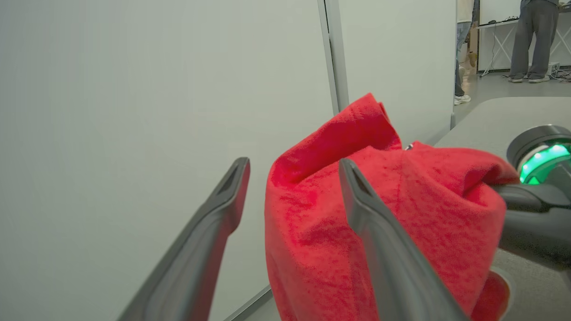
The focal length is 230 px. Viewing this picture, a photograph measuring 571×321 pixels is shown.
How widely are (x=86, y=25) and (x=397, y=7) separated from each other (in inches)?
38.32

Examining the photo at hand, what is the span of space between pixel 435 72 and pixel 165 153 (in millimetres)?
1289

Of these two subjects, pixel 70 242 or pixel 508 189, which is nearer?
pixel 508 189

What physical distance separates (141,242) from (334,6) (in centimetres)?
79.1

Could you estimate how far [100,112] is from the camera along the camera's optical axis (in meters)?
0.384

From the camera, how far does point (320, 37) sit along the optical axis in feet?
2.114

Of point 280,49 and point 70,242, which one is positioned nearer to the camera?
point 70,242

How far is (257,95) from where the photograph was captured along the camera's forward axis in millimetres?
564

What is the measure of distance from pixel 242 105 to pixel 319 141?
1.392 feet

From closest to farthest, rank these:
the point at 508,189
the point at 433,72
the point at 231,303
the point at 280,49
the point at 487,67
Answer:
the point at 508,189 → the point at 280,49 → the point at 231,303 → the point at 433,72 → the point at 487,67

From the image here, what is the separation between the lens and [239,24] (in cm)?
49.4

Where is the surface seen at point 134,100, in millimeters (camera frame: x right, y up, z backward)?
(-280, 111, -410)

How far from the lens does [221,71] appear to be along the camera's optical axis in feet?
1.625

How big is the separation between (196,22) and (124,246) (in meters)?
0.480

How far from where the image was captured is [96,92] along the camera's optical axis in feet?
1.225

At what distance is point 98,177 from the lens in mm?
406

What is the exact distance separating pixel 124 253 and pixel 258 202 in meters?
0.319

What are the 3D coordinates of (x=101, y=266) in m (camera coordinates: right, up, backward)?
(-0.364, -0.211, -0.442)

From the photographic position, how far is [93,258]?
1.409ft

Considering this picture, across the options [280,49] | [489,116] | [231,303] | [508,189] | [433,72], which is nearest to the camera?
[508,189]

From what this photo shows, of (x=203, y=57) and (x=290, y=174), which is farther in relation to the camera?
(x=203, y=57)

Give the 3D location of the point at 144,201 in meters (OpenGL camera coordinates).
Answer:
(-0.289, -0.085, -0.463)

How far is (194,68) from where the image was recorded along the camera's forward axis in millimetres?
460
